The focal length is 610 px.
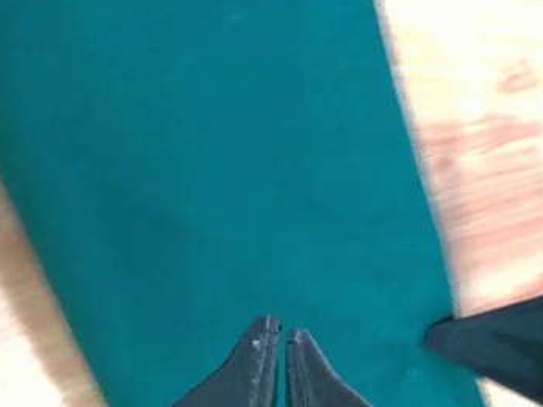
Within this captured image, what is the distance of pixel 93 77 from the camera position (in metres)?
0.24

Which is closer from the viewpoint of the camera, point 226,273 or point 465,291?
point 226,273

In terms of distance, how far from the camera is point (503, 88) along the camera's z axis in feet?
1.59

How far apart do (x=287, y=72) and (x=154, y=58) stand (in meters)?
0.06

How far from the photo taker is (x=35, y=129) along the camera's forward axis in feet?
0.75

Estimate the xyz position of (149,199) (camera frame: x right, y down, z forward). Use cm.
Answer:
(-4.8, -0.1, 24.5)

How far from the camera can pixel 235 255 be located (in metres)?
0.26

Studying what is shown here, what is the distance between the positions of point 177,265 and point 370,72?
0.451 ft

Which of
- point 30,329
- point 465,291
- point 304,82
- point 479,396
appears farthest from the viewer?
point 465,291

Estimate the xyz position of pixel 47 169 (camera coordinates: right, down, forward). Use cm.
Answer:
(-8.4, -1.2, 23.2)

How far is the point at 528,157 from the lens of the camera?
50.2 centimetres

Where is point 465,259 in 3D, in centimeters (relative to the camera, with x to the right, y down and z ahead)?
(14.1, 4.1, 44.1)

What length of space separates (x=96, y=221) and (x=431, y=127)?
0.872 feet

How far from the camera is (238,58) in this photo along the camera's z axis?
0.874 ft

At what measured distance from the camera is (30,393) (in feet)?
0.82

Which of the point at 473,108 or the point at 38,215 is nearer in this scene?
the point at 38,215

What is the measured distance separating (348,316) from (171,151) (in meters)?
0.12

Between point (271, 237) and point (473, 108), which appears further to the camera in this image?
point (473, 108)

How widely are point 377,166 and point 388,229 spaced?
0.03 meters

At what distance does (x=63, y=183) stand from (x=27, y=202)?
0.02 m

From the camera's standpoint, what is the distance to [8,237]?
0.826ft

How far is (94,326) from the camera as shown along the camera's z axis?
239mm

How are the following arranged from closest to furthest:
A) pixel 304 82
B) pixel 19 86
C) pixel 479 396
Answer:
pixel 19 86
pixel 304 82
pixel 479 396
